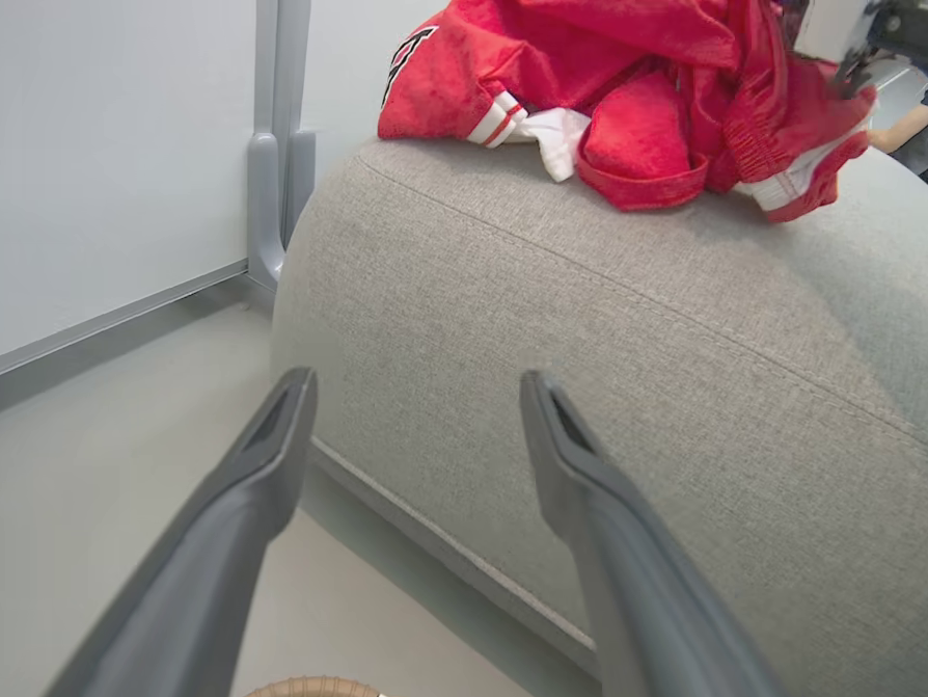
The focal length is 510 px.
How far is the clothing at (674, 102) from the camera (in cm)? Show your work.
Physical span ≈ 26.4 cm
Edge pixels: (388, 81), (865, 117)
Span in the image = √((865 - 388)² + (117 - 81)²) = 478 px
Distance from the camera = focal length · physical span / span in the image = 510 · 26.4 / 478 = 28.2 cm
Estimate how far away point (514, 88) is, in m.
0.292
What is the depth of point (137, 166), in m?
0.475
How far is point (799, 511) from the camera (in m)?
0.229
